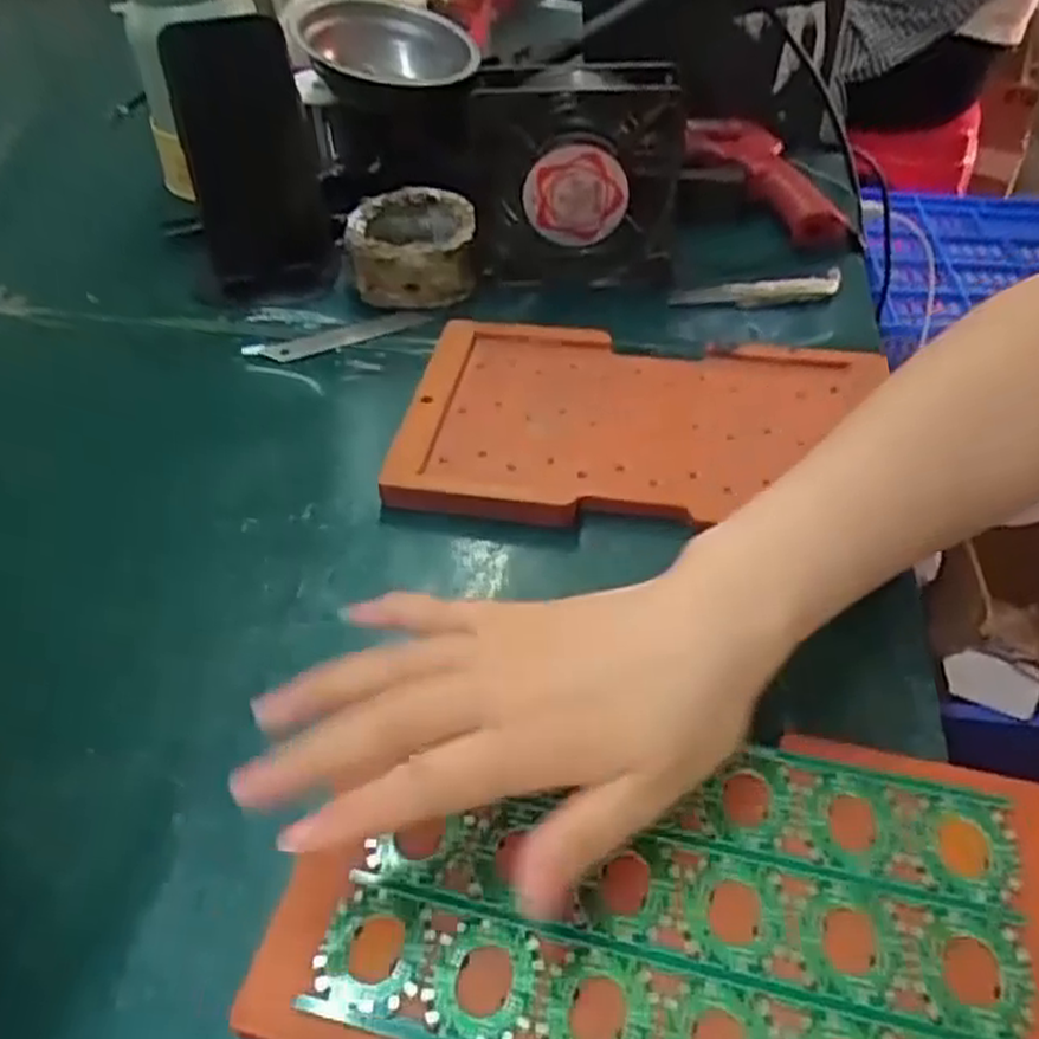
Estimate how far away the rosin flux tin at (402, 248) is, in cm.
58.2
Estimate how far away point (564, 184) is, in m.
0.54
